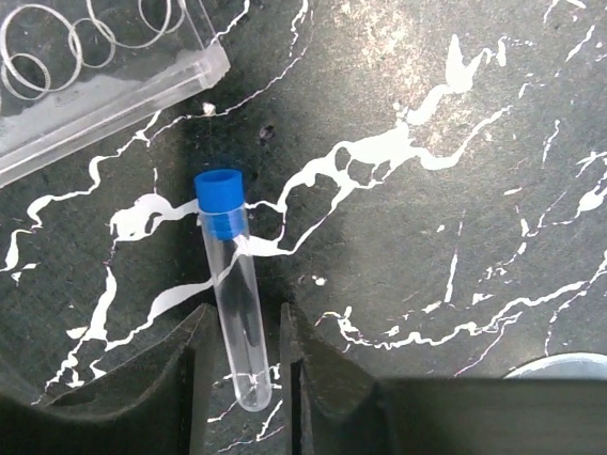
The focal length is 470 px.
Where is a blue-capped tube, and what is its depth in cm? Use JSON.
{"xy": [217, 184], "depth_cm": 12.0}
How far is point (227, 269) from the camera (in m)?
0.136
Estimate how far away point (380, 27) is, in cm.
11.2
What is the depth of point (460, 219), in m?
0.136
